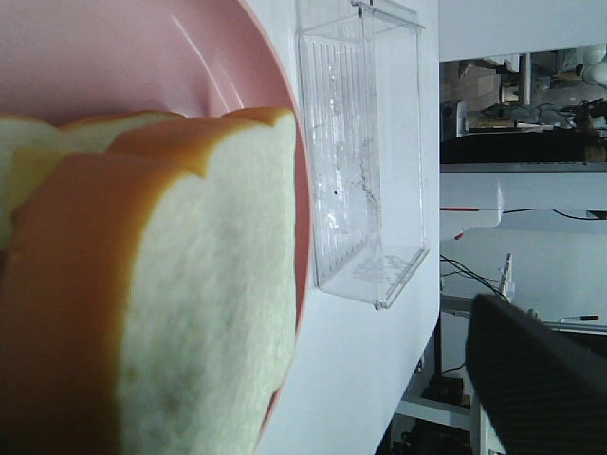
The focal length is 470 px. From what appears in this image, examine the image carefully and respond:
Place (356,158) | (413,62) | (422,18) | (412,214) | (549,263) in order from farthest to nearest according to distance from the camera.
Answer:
(549,263) > (422,18) > (412,214) > (413,62) > (356,158)

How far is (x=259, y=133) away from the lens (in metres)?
0.15

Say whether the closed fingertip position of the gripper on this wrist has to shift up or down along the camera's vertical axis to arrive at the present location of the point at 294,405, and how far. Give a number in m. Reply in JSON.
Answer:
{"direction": "down", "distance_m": 0.099}

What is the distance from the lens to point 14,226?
10.9cm

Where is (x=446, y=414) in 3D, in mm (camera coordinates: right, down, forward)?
(564, 813, 1842)

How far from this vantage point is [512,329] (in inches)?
3.92

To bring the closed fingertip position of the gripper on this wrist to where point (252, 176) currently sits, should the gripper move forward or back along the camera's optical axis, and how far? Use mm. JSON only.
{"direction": "forward", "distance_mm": 26}

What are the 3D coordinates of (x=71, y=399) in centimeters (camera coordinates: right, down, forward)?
(-4.3, 3.6, 8.8)

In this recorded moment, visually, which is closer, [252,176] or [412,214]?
[252,176]

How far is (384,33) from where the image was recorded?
14.42 inches

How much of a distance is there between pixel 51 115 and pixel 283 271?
0.09 m

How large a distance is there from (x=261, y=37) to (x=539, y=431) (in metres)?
0.17

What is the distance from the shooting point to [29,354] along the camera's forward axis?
0.09 metres

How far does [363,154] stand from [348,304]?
15.0 cm

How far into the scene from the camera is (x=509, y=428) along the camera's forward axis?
0.335ft

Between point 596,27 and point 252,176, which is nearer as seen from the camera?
point 252,176

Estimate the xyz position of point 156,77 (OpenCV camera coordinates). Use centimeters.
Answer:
(-5.6, -5.0, 18.1)

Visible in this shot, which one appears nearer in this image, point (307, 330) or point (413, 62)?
point (307, 330)

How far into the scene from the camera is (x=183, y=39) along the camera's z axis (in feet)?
0.61

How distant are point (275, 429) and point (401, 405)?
73.12 inches

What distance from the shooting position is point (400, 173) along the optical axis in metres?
0.42

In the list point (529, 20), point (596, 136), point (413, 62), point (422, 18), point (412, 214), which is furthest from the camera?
point (596, 136)

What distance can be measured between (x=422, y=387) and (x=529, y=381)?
13.021 feet

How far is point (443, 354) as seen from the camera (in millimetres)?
3821

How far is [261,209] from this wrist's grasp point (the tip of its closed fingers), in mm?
46

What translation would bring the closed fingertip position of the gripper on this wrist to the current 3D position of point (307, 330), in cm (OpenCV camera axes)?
(0.4, 5.4, 20.2)

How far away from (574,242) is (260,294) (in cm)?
357.6
